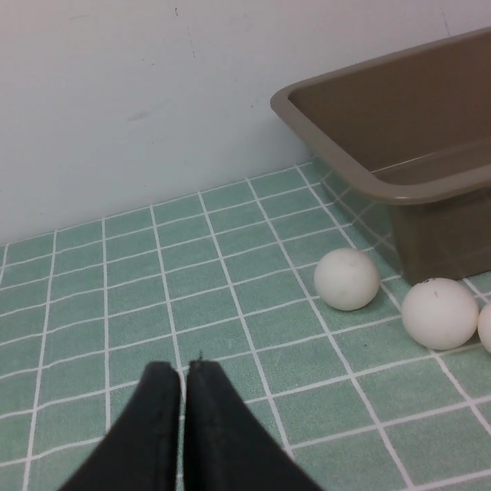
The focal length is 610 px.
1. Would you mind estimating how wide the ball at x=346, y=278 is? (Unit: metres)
That'd be about 0.040 m.
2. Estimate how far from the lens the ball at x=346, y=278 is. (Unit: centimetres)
The depth is 37.9 cm.
